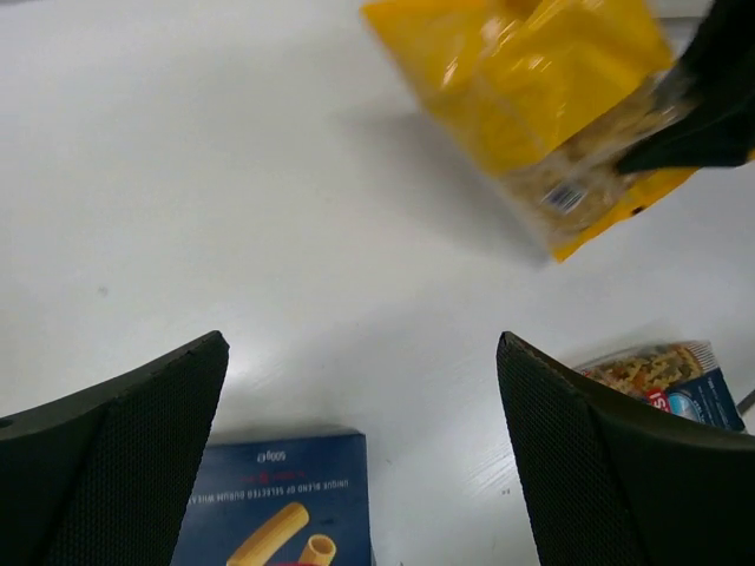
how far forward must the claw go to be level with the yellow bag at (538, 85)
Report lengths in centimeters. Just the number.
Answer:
20.0
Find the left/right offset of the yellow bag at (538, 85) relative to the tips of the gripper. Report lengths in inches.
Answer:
4.1 to the right
